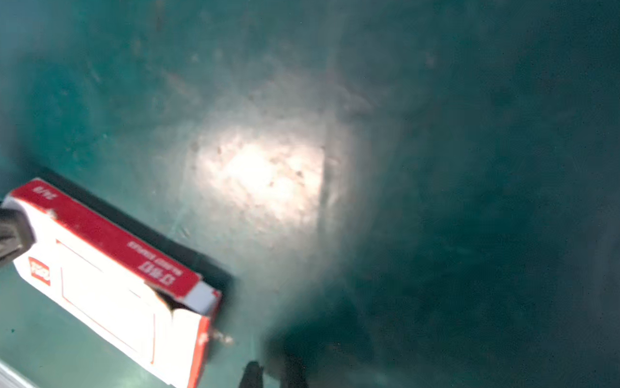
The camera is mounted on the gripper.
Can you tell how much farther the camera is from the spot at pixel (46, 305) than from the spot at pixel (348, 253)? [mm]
64 millimeters.
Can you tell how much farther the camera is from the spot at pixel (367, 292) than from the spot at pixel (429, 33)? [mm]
23 millimeters.
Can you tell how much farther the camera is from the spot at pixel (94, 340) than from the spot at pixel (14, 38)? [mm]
52 millimeters.
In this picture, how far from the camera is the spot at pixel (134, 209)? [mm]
91 millimeters.
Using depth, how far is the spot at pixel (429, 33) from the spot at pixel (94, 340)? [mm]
163 millimeters.
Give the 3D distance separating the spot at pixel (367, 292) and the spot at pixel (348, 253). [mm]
10 millimeters.
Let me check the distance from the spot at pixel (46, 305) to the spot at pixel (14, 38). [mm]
114 millimeters.
